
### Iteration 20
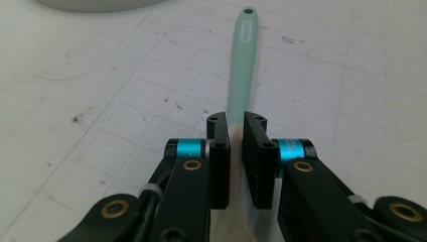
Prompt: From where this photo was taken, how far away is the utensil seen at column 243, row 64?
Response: Roughly 13.9 cm.

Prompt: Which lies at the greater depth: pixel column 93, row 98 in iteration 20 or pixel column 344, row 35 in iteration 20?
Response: Pixel column 344, row 35 in iteration 20.


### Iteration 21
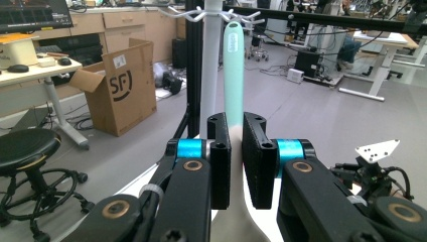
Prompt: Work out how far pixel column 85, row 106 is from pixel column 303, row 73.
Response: Roughly 286.9 cm.

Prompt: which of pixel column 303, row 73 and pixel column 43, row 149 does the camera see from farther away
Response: Pixel column 303, row 73.

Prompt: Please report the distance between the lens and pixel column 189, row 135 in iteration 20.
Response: Roughly 11.7 cm.

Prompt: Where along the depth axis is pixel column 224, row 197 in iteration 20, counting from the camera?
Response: Roughly 7.8 cm.

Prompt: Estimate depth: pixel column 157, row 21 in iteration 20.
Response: Roughly 17.1 cm.

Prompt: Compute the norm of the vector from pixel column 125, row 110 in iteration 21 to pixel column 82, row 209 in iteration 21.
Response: Roughly 84.3 cm.

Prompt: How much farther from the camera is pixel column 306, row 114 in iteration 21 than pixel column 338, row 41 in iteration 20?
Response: 224.7 cm.

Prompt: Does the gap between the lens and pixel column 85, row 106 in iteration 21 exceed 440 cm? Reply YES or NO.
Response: NO.

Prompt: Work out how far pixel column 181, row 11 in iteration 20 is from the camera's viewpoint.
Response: Roughly 17.7 cm.

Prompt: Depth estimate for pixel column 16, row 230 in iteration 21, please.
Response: Roughly 108.7 cm.

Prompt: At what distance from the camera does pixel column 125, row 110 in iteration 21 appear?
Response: Roughly 180.0 cm.

